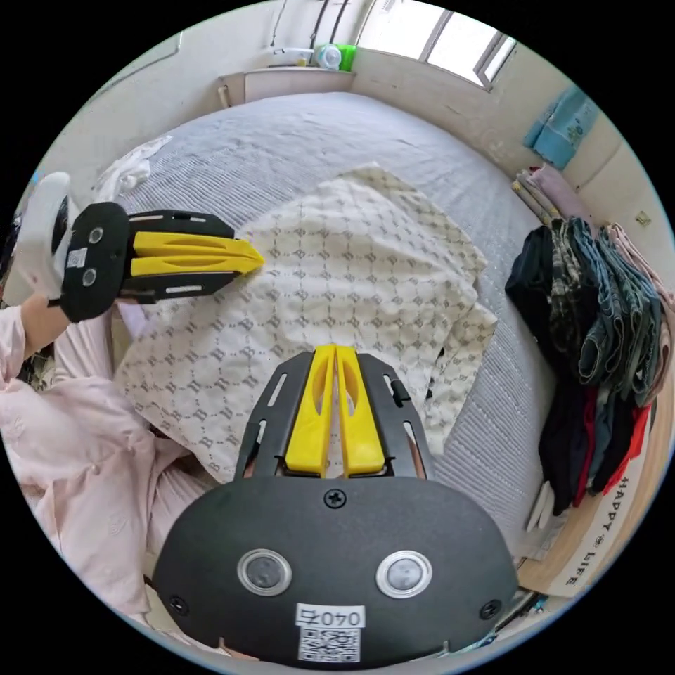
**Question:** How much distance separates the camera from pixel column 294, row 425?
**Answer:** 7.2 cm.

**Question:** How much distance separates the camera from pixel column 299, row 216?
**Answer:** 21.0 cm.

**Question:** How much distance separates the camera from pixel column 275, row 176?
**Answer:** 31.0 cm.

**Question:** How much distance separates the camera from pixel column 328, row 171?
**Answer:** 34.0 cm.

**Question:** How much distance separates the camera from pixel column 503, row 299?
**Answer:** 33.4 cm.

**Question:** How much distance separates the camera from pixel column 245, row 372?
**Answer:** 18.5 cm.

